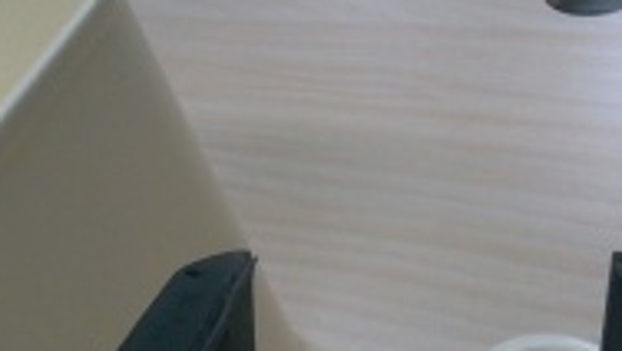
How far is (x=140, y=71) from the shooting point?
0.16m

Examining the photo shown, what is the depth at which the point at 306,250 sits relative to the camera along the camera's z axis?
0.924 feet

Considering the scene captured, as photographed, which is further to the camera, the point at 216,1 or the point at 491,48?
the point at 216,1

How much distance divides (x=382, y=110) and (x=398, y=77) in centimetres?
2.4

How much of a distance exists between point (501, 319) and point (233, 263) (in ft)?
0.51

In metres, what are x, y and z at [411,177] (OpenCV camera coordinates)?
(0.041, 0.001, 0.292)

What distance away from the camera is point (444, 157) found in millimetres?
295

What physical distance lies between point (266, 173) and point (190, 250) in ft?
0.46

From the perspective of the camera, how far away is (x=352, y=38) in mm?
374

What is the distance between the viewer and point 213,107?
36.8cm

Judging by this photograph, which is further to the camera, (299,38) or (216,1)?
(216,1)

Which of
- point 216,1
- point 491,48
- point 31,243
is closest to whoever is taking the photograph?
point 31,243

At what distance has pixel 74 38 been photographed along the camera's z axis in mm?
140

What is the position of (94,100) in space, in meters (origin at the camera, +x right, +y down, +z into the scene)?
(-0.042, -0.014, 0.147)

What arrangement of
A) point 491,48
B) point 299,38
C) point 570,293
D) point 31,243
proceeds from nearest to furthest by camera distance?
1. point 31,243
2. point 570,293
3. point 491,48
4. point 299,38

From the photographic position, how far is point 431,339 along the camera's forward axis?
0.24m

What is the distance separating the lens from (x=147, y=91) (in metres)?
0.16

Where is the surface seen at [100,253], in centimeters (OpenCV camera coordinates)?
(-4.4, 1.7, 15.2)

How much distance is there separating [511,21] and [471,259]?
0.14m

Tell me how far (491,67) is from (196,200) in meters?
0.19

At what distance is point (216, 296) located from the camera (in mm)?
89

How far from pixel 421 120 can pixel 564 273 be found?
0.337 ft
